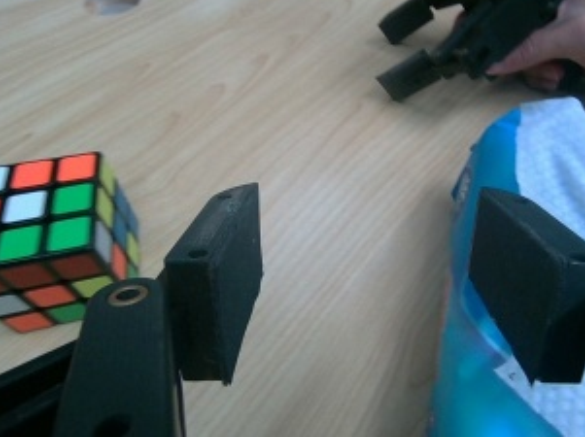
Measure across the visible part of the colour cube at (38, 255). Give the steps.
True size ≈ 7.5 cm
Edges: (24, 164), (49, 325)
Apparent size = √((49 − 24)² + (325 − 164)²) = 163 px
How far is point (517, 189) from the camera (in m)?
0.175
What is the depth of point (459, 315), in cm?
16.2
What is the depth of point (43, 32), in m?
0.350
